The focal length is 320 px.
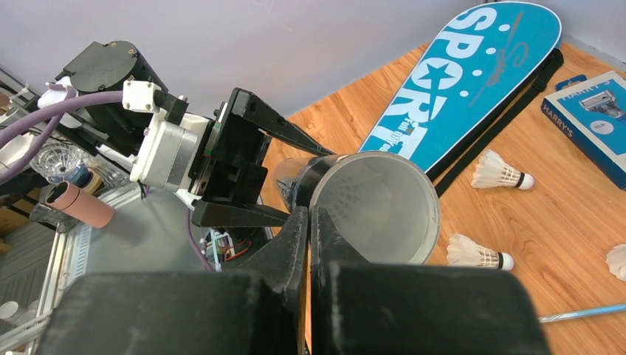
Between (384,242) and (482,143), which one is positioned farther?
(482,143)

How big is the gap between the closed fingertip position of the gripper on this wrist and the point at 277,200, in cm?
52.6

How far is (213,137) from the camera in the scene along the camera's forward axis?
9.88 inches

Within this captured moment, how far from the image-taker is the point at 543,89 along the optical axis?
591mm

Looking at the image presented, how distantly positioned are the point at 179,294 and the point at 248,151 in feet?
0.871

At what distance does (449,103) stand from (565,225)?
29.6 cm

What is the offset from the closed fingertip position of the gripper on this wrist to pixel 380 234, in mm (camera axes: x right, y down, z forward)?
(42, 12, 14)

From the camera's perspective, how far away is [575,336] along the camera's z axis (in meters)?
0.392

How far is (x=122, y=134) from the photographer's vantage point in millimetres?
302

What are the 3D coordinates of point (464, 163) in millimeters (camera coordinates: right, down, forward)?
(279, -23, 568)

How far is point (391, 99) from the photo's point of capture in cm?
69.5

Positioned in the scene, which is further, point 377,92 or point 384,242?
point 377,92

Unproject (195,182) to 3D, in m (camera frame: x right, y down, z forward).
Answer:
(-0.092, 0.005, 0.257)

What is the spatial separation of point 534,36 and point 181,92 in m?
0.769

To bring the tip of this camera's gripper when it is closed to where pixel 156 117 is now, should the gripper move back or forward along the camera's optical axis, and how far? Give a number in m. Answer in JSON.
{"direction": "forward", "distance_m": 0.054}

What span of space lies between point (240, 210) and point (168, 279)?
241mm

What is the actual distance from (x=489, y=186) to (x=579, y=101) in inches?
8.34

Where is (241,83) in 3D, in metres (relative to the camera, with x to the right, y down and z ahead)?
(-0.164, -0.220, 0.762)

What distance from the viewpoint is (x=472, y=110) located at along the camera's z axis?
607mm

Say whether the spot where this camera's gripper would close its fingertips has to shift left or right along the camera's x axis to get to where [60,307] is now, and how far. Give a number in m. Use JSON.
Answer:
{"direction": "left", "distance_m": 0.020}

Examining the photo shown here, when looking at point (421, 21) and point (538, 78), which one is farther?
point (421, 21)

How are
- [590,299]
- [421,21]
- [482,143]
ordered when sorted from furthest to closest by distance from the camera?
[421,21] → [482,143] → [590,299]

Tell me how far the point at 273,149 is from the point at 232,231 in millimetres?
226

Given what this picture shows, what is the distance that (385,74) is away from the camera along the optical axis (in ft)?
2.521

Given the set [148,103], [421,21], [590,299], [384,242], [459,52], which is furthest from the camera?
[421,21]

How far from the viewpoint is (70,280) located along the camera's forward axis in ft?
2.441

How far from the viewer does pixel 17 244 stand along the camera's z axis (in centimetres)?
232.0
